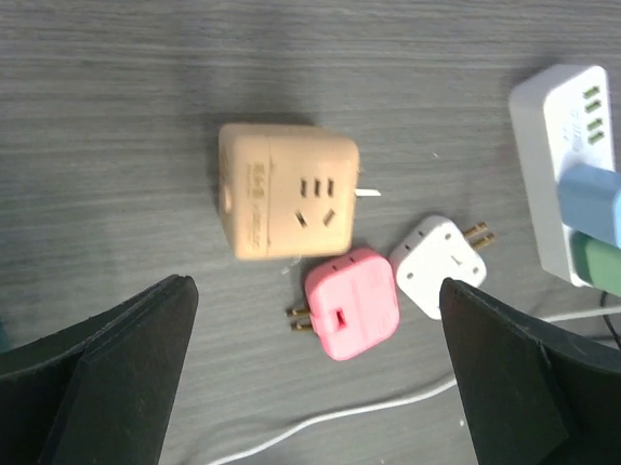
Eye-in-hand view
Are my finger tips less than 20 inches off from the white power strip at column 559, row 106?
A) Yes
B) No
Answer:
A)
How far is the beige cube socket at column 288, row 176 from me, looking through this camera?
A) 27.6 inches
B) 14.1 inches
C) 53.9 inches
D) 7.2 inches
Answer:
D)
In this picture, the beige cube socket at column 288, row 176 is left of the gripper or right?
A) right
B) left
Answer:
B)
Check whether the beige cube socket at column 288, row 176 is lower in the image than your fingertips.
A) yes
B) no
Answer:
B)
